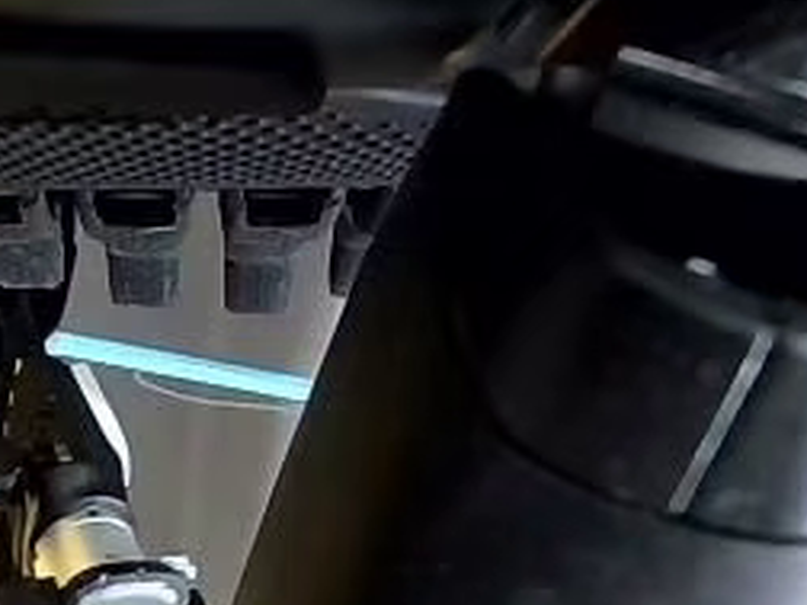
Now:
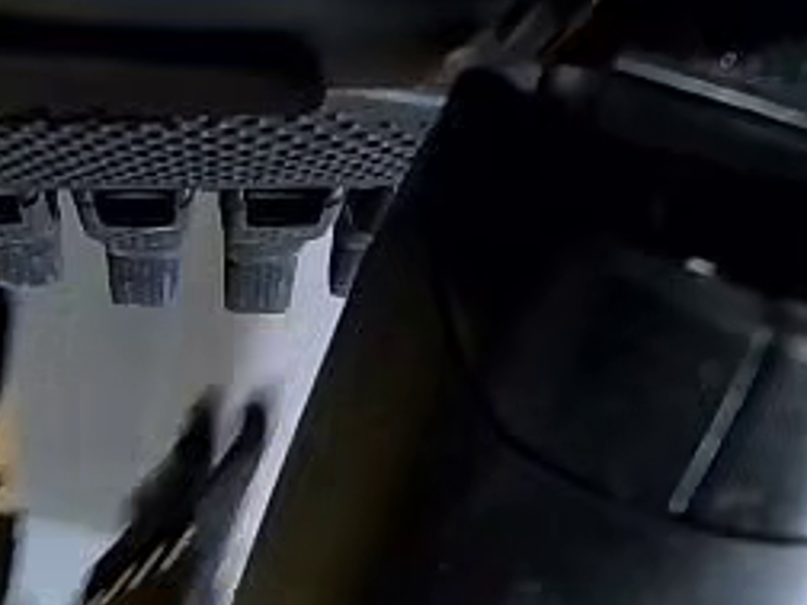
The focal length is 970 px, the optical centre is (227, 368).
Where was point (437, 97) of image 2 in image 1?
on the gripper
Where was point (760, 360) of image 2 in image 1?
on the gripper
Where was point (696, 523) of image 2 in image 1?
on the gripper
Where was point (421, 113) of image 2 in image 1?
on the gripper
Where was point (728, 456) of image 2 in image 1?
on the gripper
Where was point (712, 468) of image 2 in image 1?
on the gripper
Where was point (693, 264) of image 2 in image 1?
on the gripper
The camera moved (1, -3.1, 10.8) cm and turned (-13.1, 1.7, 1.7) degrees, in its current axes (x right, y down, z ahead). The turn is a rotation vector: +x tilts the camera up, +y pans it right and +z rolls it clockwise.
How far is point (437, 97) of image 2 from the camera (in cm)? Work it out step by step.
Match in image 1: it moves with the camera, so can't triangulate
Depth ≈ 6.3 cm
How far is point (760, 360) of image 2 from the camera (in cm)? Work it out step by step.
Match in image 1: it moves with the camera, so can't triangulate
Depth ≈ 5.0 cm
